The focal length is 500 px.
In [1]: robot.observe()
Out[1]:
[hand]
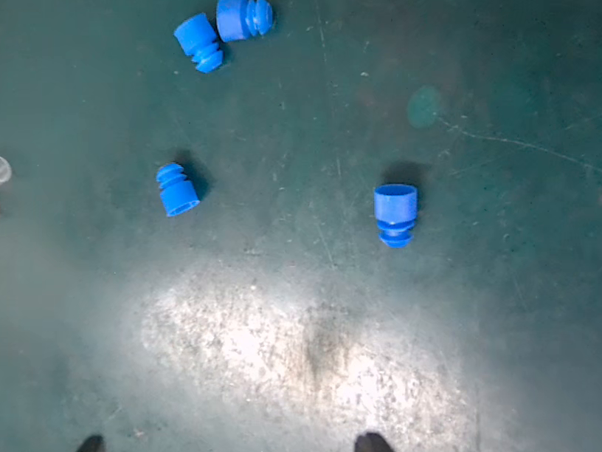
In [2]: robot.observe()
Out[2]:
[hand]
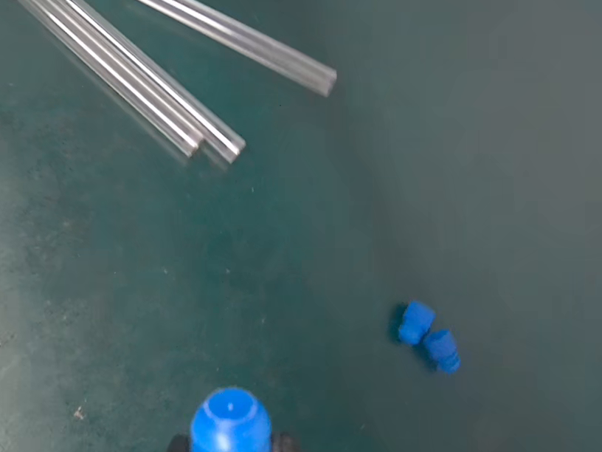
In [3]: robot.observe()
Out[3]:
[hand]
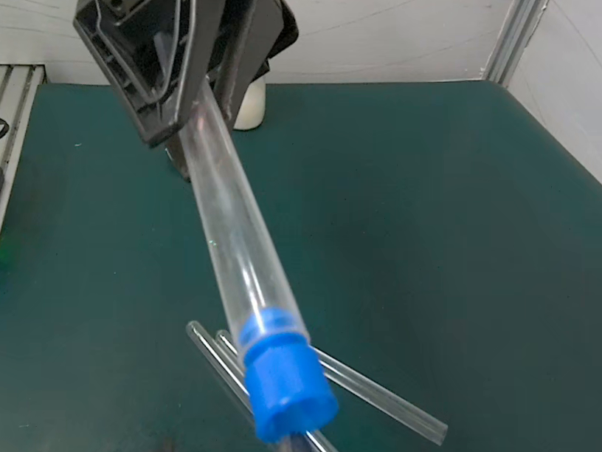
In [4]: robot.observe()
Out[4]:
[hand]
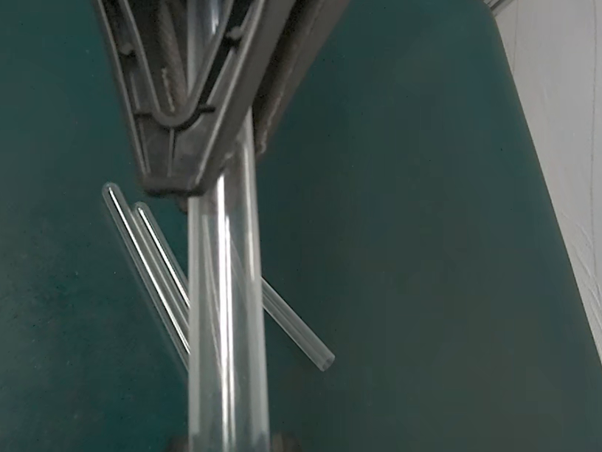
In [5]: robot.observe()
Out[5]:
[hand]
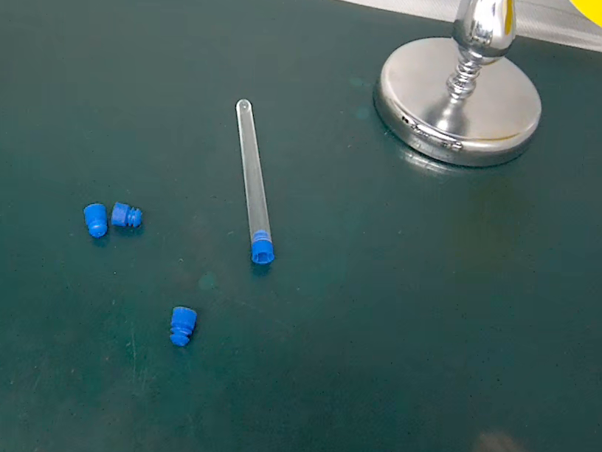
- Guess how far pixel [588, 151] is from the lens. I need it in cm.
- The camera is 49.4 cm from pixel [588, 151].
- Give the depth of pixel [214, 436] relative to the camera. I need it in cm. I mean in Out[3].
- Roughly 37.8 cm from the viewpoint.
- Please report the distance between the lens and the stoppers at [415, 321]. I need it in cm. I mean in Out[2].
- Roughly 32.6 cm.
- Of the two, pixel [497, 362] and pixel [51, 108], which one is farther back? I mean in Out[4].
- Pixel [497, 362] is the farther one.
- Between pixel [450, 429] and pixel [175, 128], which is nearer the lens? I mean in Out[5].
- The closer one is pixel [450, 429].
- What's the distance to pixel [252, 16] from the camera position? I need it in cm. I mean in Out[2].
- 34.2 cm from the camera.
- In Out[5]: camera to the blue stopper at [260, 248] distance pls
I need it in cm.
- 36.6 cm.
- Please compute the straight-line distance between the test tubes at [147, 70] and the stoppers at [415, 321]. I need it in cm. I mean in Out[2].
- That's roughly 22.2 cm.
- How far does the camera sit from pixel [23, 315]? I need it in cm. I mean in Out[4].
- Depth: 30.2 cm.
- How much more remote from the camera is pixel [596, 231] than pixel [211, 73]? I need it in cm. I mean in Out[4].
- Roughly 53.2 cm.
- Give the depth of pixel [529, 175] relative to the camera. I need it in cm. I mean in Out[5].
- 46.5 cm, roughly.
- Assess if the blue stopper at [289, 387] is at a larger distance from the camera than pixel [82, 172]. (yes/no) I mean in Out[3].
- no
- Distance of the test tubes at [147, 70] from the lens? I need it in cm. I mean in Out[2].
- Roughly 30.1 cm from the viewpoint.
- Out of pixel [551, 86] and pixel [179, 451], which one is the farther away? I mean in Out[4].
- I think pixel [551, 86].
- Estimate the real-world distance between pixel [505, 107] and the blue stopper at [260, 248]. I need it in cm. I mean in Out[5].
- The distance is about 26.6 cm.
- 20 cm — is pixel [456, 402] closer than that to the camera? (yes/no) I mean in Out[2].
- no
